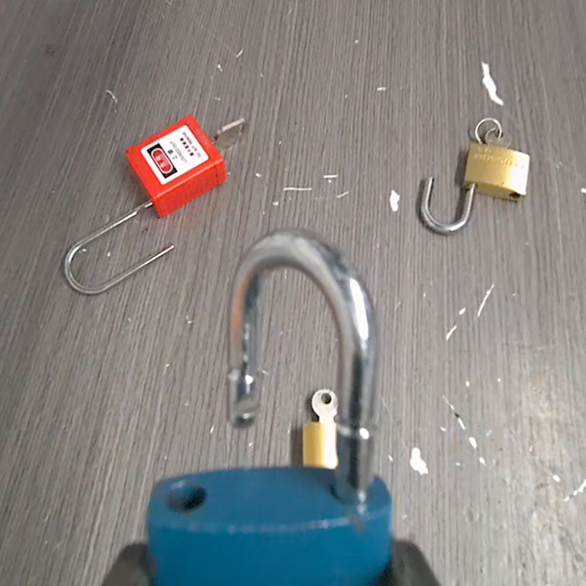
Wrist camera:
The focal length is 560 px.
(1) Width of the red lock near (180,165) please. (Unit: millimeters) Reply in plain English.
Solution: In reality, the red lock near (180,165) is 46 millimeters wide.
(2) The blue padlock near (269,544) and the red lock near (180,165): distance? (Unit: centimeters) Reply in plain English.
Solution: The distance from the blue padlock near (269,544) to the red lock near (180,165) is 25.3 centimeters.
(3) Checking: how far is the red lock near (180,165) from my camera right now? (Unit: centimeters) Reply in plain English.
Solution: The range from the camera to the red lock near (180,165) is 31.5 centimeters.
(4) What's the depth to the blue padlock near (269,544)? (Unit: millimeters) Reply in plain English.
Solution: From the lens, the blue padlock near (269,544) is about 83 millimeters away.
